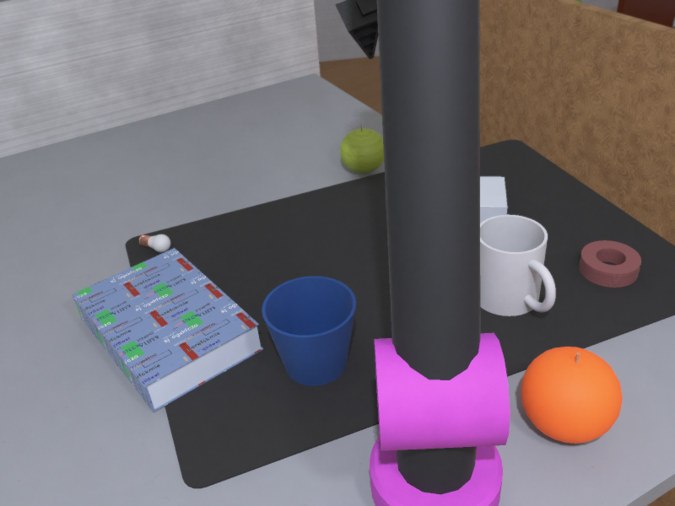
From the camera's viewpoint, the closer of point (552, 251) and point (108, 322) is point (108, 322).
The estimated depth of the mug seen at (514, 271) from the camera is 683 millimeters.
The book seen at (167, 326) sits 688 millimeters from the camera.
